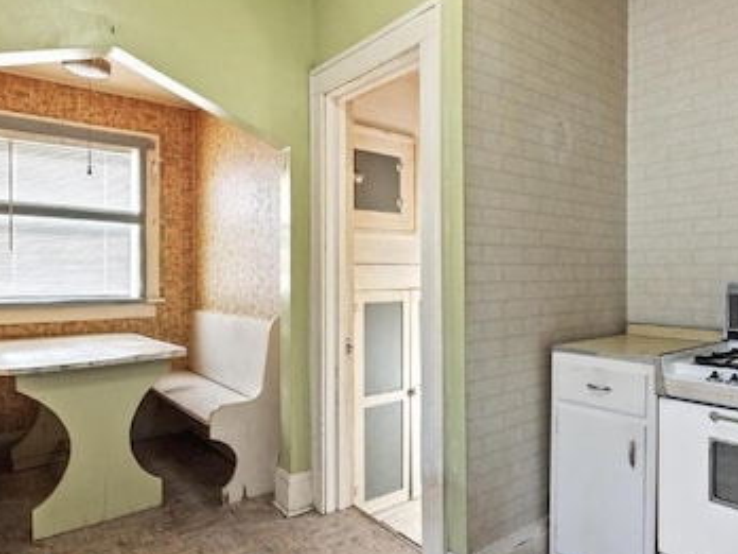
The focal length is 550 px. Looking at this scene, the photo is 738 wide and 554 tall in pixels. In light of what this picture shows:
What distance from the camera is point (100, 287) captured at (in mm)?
4399

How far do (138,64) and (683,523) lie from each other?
9.20 ft

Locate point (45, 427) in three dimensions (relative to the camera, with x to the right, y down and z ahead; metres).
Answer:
(-2.08, 1.00, 4.05)

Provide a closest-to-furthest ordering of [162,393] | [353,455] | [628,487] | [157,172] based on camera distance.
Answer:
[628,487] < [353,455] < [162,393] < [157,172]

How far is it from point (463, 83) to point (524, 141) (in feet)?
1.24

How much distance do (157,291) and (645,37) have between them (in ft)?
12.5

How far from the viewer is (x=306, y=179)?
2.96 meters

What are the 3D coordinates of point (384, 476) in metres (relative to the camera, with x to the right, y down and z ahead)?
(0.12, 1.15, 3.18)

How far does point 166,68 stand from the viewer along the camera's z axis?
8.55 ft

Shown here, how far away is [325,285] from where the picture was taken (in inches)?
113

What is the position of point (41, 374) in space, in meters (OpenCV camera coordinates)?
(-1.51, 0.46, 2.90)

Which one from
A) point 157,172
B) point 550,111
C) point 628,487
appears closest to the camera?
point 628,487

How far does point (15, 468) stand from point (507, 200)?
3.67 m

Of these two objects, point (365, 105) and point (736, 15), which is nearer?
point (736, 15)

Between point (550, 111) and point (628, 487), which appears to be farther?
point (550, 111)

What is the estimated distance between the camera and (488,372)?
6.85 ft

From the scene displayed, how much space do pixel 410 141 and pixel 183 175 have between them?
2166mm

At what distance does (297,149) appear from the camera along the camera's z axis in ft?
9.71

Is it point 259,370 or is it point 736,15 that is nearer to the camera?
point 736,15

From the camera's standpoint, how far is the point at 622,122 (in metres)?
2.64

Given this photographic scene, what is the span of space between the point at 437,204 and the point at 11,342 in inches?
122

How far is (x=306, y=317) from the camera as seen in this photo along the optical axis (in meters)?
3.00

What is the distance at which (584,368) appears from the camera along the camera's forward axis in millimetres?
2074
